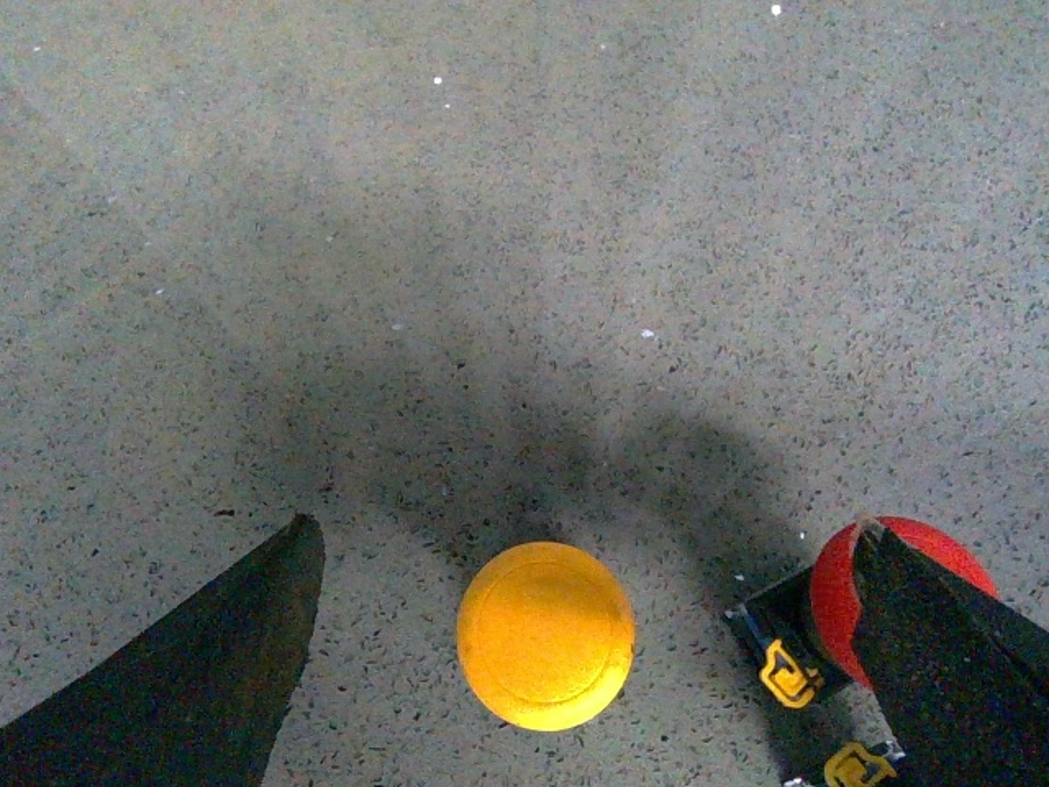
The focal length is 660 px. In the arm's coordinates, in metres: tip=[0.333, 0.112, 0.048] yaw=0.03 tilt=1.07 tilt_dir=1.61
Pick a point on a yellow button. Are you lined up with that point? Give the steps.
Yellow button: at (544, 614)
Going straight down, the gripper lands at: (565, 607)
Offset right in the picture ≈ -0.004 m
Offset up in the picture ≈ -0.001 m
Picture right, in the arm's axes = (cos(yaw), sin(yaw)) = (cos(0.03), sin(0.03)) = (1.000, 0.030)
Picture up, in the arm's axes = (-sin(yaw), cos(yaw)) = (-0.030, 1.000)
Move = offset right × picture right + offset up × picture up = -0.004 × (1.000, 0.030) + (-0.001) × (-0.030, 1.000) = (-0.004, -0.001) m
Goal = tip + move = (0.333, 0.112) + (-0.004, -0.001) = (0.329, 0.111) m
Distance to move = √((-0.004)² + (-0.001)²) = 0.004 m
Lined up (within 0.02 m)? 0.004 < 0.02, so yes
